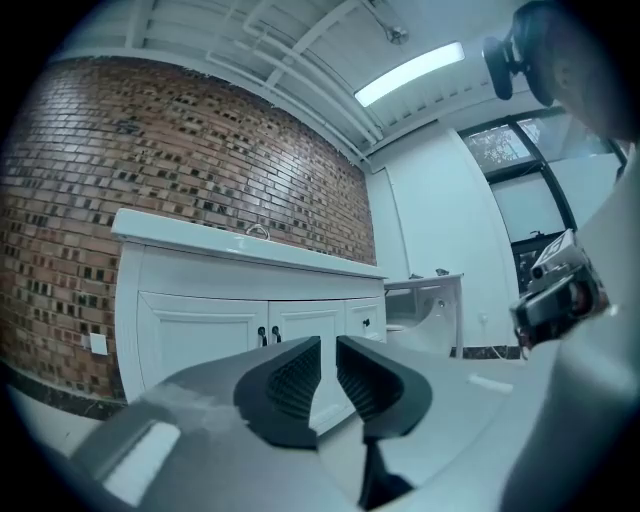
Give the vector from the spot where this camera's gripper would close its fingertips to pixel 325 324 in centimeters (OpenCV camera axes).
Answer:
(0.1, 16.4, 36.0)

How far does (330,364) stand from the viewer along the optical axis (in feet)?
1.48

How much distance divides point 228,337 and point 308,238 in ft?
2.87

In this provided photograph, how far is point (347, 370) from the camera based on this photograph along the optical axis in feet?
0.28

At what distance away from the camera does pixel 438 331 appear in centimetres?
82.0

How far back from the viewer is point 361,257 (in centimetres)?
151.6

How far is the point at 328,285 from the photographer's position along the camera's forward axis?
0.51m

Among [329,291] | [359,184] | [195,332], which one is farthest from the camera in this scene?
[359,184]

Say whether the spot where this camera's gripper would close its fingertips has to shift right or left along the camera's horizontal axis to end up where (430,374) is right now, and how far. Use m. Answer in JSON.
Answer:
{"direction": "right", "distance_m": 0.038}

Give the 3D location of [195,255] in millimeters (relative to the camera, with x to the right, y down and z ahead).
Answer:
(-265, -6, 260)

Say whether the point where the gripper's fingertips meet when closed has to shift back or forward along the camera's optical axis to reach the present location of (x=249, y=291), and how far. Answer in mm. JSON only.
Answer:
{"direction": "forward", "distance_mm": 221}

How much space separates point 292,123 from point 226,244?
5.253 feet

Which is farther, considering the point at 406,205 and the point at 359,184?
the point at 359,184

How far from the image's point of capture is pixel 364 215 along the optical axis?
1738 millimetres

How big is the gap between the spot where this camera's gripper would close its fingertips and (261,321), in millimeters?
291

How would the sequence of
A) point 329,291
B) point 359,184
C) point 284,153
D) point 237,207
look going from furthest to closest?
point 359,184 > point 284,153 > point 237,207 > point 329,291

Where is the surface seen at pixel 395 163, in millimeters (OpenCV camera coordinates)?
(947, -1238, 1669)

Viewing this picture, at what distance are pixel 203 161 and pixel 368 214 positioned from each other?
1.72 meters

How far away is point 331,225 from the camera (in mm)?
1284

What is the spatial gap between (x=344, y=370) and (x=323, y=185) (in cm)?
144.5

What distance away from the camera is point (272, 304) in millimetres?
363

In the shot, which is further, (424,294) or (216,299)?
(424,294)

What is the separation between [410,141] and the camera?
152.3 cm

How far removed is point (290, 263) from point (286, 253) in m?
0.03

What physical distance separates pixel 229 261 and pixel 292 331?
0.801 ft

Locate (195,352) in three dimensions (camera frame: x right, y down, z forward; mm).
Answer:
(-258, 192, 221)

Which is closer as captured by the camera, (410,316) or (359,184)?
(410,316)
